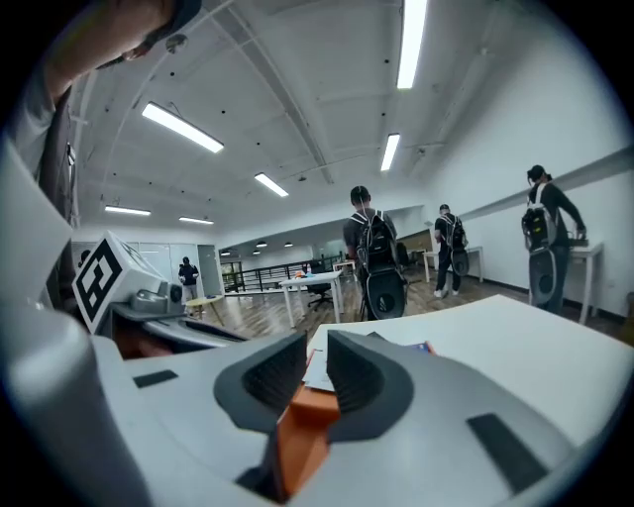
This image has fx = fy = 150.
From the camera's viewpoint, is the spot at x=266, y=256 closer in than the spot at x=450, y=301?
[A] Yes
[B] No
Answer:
B
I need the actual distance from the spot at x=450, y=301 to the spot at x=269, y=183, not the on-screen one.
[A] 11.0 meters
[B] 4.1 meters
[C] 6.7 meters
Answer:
B
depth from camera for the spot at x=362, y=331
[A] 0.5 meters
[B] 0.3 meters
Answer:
A
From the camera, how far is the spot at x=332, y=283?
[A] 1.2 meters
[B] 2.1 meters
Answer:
B
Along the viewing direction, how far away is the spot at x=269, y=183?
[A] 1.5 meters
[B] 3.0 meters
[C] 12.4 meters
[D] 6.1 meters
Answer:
B
